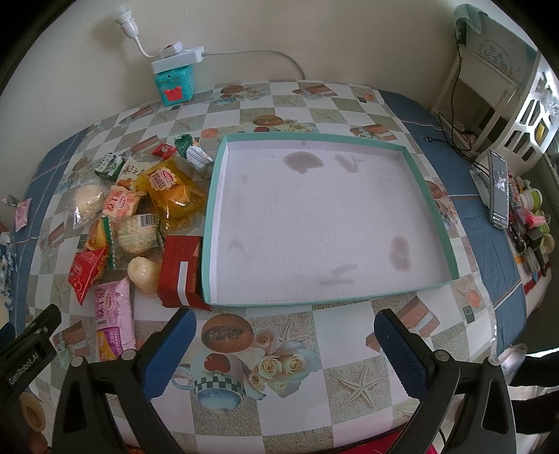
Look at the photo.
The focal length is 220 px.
Q: How far away from the viewer does the point at 435,137 sit?
A: 0.372 meters
Q: What's the distance from my viewpoint to the point at 312,71?
A: 0.404 meters
Q: need distance the checked tablecloth at 353,377 to the point at 312,71
A: 0.613 meters
Q: What is the depth value of the checked tablecloth at 353,377?
A: 0.173 meters
